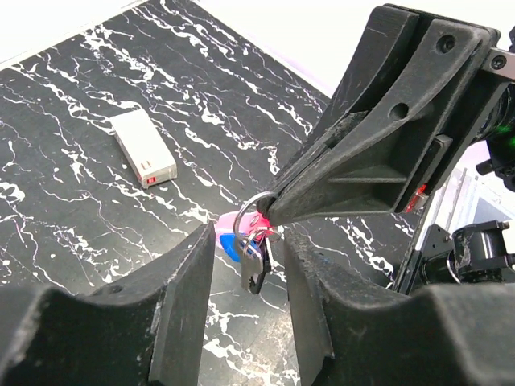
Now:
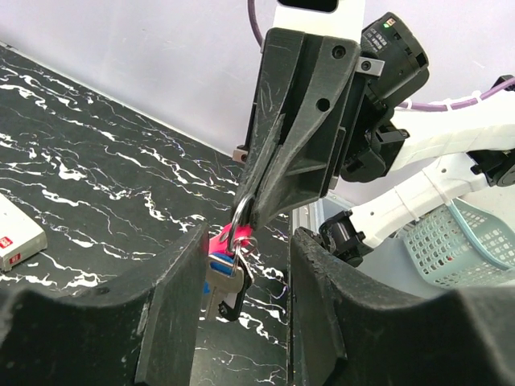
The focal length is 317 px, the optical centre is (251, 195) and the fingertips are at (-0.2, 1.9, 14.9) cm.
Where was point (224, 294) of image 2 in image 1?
[252, 272]
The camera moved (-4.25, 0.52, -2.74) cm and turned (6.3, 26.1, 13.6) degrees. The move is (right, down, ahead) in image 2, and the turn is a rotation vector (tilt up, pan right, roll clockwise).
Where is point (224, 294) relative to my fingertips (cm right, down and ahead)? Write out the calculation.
In image 1: (252, 272)
Lens distortion: small
With the camera's turn undone = (252, 272) rotated by (-6.3, -26.1, -13.6) degrees = (122, 336)
Disparity in x = 122 - 224 = -102 px
Pixels from centre = 122 - 251 = -129 px
Depth = (focal length * move right - pixels from centre * move ahead) / disparity = (317 * (-4.25) - (-129) * (-2.74)) / (-102) = (-1347.25 - 353.46) / (-102) = -1700.71 / (-102) = 16.7 cm
Right of the camera = (x - centre x) * depth / focal length = (224 - 251) * 16.7 / 317 = -1.4 cm
Down from the camera = (y - centre y) * depth / focal length = (294 - 195) * 16.7 / 317 = 5.2 cm
From the fingertips = (right, down, depth) - fingertips = (-1.4, 5.2, 16.7) - (-0.2, 1.9, 14.9) = (-1.2, 3.3, 1.8) cm
Would the fingertips close on that exact spot? no
